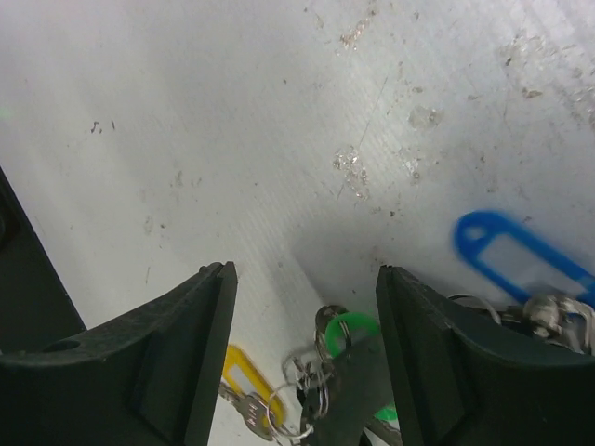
How far away does the spot at (400,203) sit from the point where this was shot? [inches]

about 5.7in

What's the depth of the spot at (507,312) in this frame? [inches]

about 5.3in

Where along the depth axis is the spot at (16,66), counting from the camera? [inches]

about 9.8in

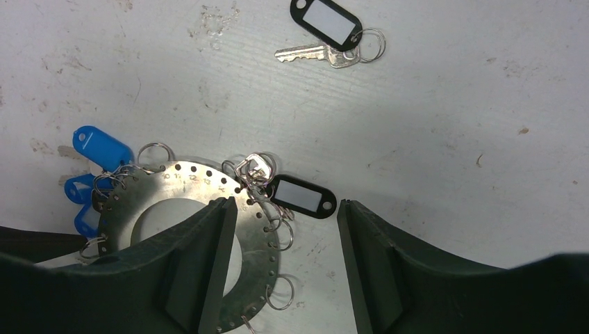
How far away does the spot at (137,149) sit from the point where this was shot? [inches]

about 8.7in

What's the depth of the spot at (202,170) in this frame? [inches]

about 8.3in

Where along the depth axis is the spot at (269,207), counting from the camera? [inches]

about 8.3in

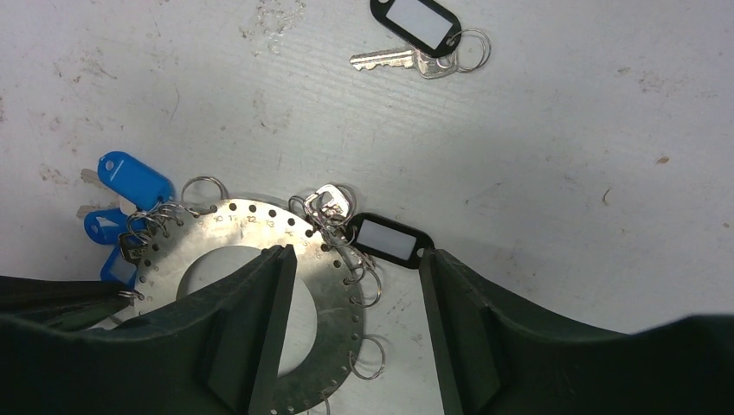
How far away does the spot at (172,381) sit from the point where this was shot? [inches]

about 2.3in

What's the depth of the spot at (70,25) in this frame? [inches]

about 8.4in

Where along the depth axis is the spot at (189,354), counting from the camera? [inches]

about 2.5in

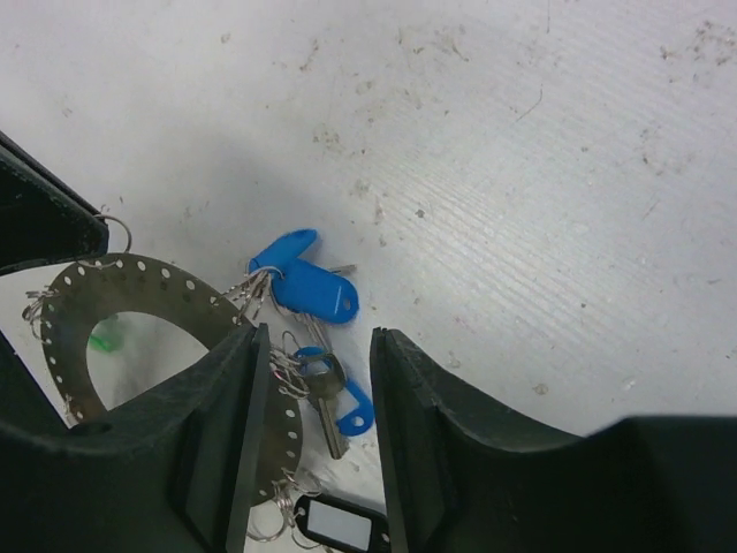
How far away does the spot at (380,28) sit from the point where this was shot? [inches]

about 10.4in

What's the depth of the spot at (53,416) in this frame? [inches]

about 11.2in

Where along the depth axis is the spot at (539,122), counting from the camera? [inches]

about 9.2in

